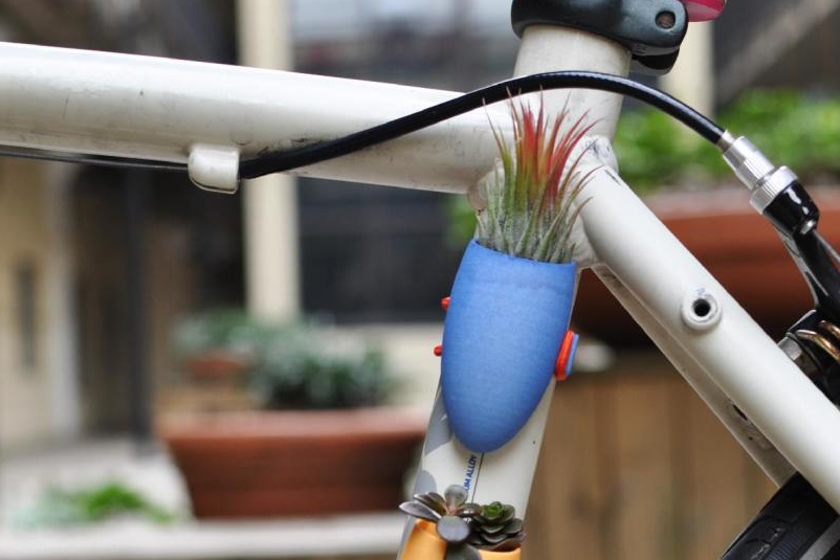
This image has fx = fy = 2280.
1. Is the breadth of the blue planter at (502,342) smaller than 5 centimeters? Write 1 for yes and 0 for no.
1
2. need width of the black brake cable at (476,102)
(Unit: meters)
0.004 meters
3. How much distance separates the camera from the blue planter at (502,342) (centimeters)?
67.7 centimeters
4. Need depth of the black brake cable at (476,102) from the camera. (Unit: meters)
0.698 meters
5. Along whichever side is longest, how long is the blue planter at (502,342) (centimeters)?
6.0 centimeters
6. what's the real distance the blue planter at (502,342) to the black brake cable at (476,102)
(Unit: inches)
3.1 inches
